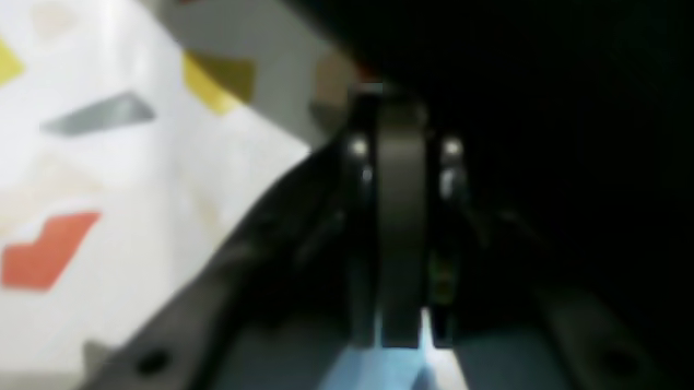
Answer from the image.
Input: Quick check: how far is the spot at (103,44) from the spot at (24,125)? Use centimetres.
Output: 1.8
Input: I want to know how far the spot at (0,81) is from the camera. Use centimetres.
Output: 10.1
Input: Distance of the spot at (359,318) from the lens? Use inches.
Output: 4.0
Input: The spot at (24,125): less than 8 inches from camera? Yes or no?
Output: Yes
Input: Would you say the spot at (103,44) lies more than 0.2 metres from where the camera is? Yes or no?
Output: No
